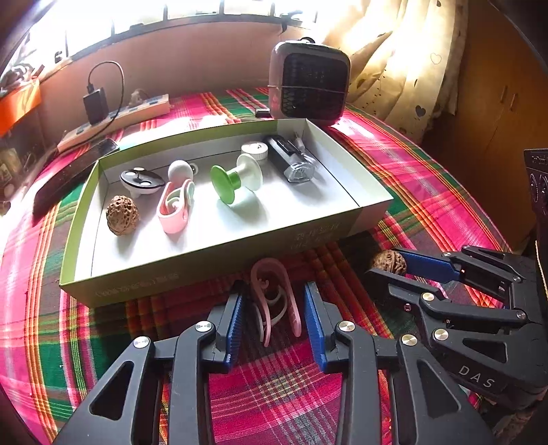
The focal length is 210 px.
[request] Which is the closer of the two, the white power strip at pixel 116,116 or the white ball at pixel 180,168?
[reply] the white ball
[request] Next: the boxed clip at pixel 175,209 or the small heater at pixel 308,86, which is closer to the camera?
[reply] the boxed clip
[request] Next: the surface at 292,61 or the boxed walnut at pixel 122,215, which is closer to the camera?
[reply] the boxed walnut at pixel 122,215
